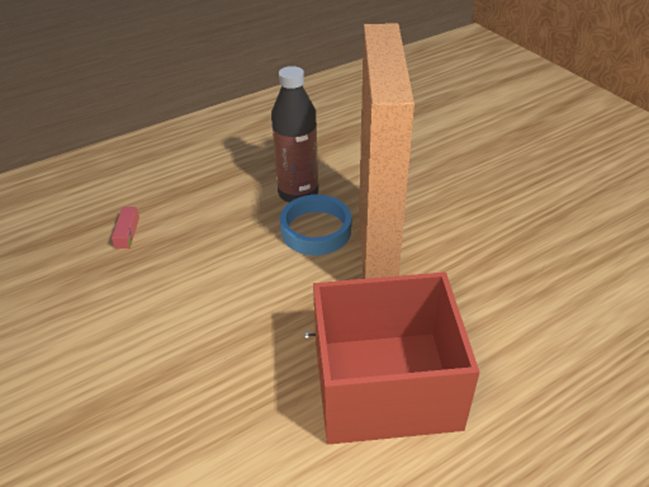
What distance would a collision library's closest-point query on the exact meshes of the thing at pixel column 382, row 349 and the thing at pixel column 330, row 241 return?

13.7 cm

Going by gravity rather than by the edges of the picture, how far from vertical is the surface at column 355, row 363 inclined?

90 deg

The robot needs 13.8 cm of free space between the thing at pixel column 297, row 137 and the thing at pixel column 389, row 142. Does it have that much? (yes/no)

no

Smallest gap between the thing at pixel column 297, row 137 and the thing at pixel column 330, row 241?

1.4 cm

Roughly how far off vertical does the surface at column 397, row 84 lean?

90 deg

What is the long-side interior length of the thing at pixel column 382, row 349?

12.2 cm

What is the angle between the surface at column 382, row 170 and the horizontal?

90 deg

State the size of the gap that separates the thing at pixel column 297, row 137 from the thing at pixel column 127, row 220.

19.0 cm

